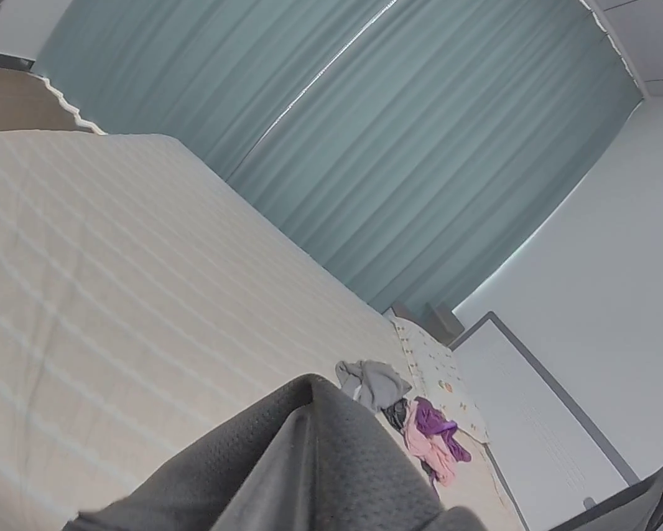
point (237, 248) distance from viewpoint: 1.08 metres
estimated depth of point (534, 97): 1.67 metres
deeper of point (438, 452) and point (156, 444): Point (438, 452)
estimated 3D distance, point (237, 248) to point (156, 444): 0.76 metres
